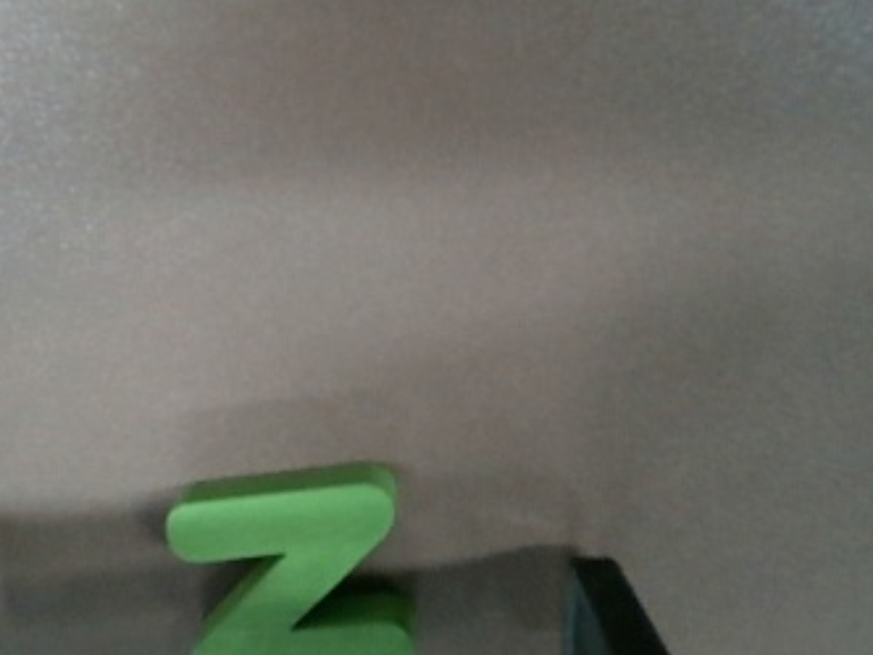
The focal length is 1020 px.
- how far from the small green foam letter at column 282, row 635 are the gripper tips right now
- about 2.3 cm
